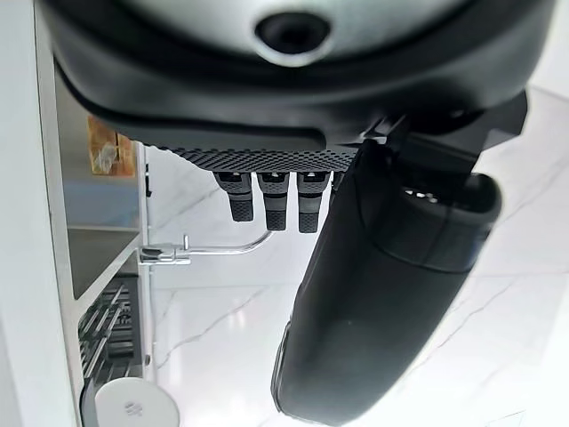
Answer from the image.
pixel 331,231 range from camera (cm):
6.4
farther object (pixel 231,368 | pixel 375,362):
pixel 231,368
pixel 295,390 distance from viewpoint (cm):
8.7
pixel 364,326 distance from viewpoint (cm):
6.5
